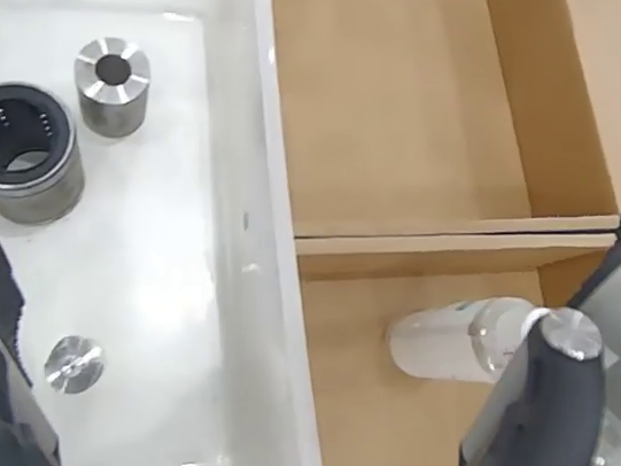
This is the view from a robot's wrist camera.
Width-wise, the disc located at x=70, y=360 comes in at 2.5 centimetres.
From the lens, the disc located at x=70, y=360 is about 23.7 centimetres away.
